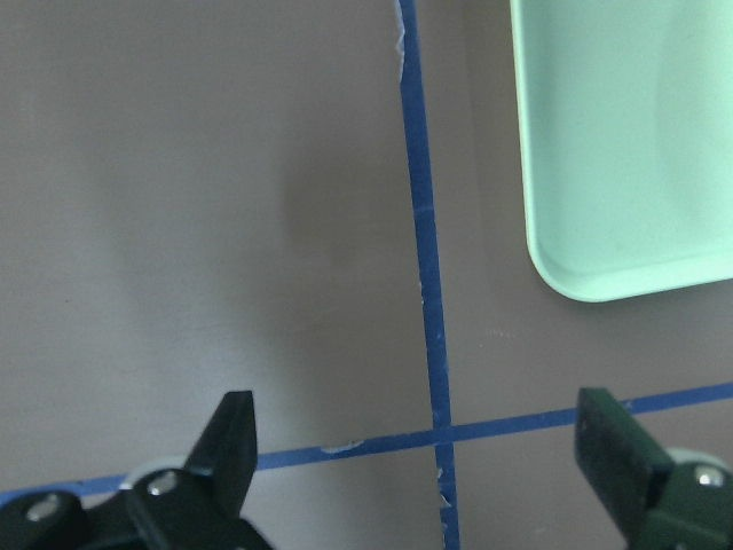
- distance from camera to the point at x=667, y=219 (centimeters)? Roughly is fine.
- ~25 cm
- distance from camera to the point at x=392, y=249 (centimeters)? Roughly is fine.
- ~25 cm
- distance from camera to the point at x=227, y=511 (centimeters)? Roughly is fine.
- ~12 cm
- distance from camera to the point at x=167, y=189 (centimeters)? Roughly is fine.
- ~23 cm
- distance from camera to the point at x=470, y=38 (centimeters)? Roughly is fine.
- ~23 cm
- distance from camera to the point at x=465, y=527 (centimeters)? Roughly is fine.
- ~30 cm
